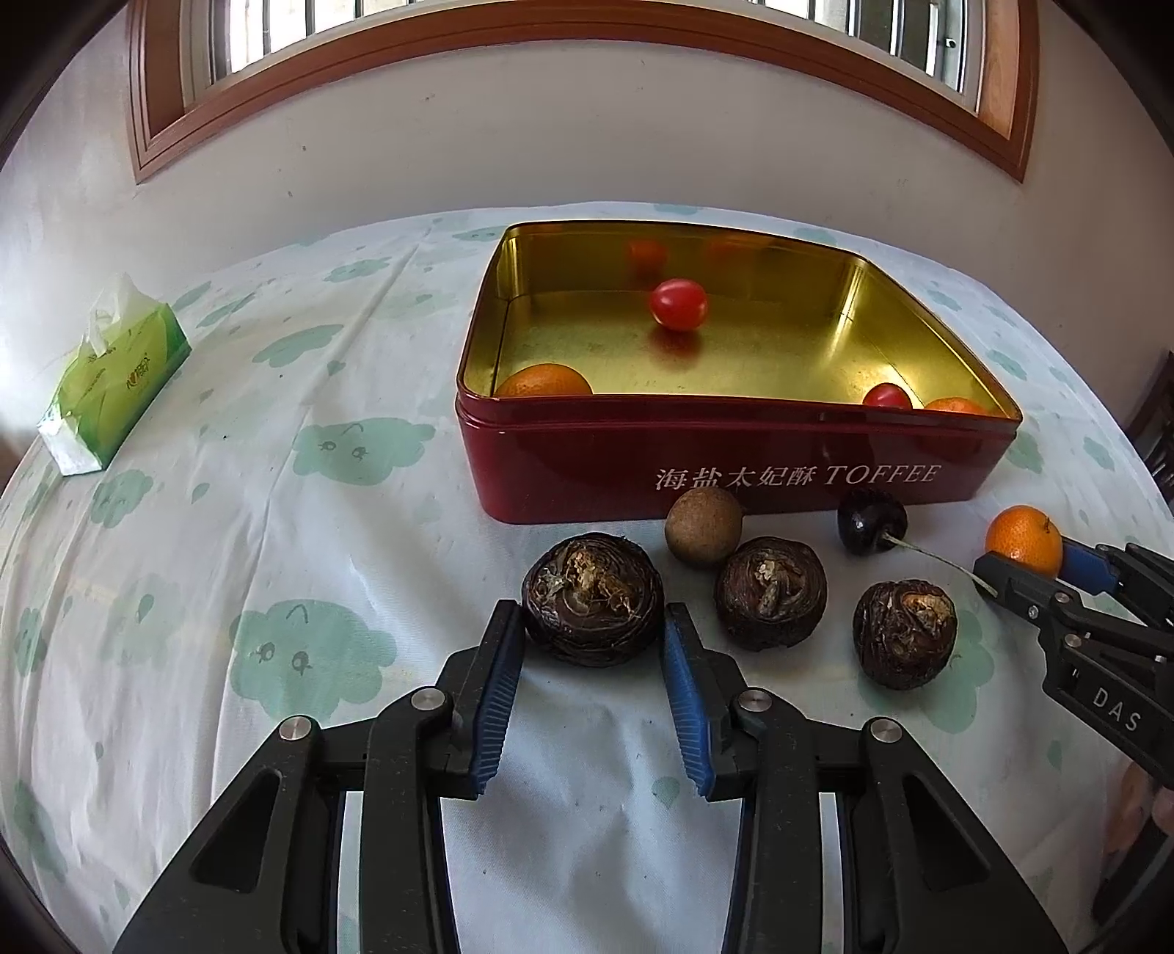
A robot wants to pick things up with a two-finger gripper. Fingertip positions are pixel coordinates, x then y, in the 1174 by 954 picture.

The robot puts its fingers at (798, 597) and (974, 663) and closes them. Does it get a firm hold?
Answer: No

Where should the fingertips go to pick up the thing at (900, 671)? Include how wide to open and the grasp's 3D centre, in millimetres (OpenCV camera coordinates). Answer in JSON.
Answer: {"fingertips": [[849, 567], [937, 713]], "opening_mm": 61, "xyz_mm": [98, 46, 116]}

